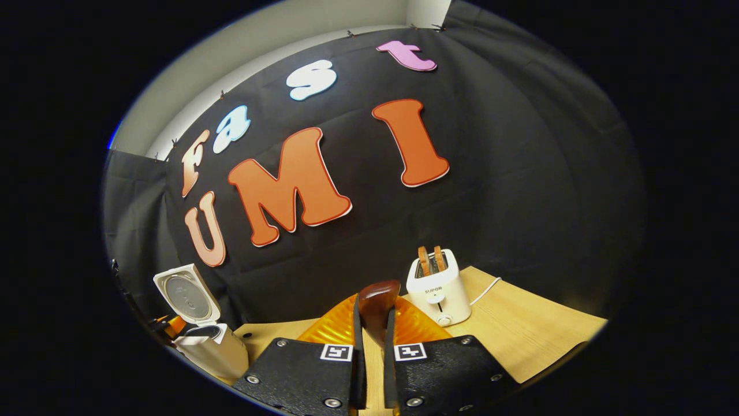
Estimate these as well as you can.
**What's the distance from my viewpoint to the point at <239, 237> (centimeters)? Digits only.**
38.6

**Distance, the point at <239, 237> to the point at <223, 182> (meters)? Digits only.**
0.173

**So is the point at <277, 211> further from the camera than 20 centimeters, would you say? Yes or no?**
Yes.

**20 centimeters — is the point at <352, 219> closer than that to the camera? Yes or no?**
No.

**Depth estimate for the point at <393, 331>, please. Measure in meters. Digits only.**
0.077

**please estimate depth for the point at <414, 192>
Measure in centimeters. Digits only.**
36.6

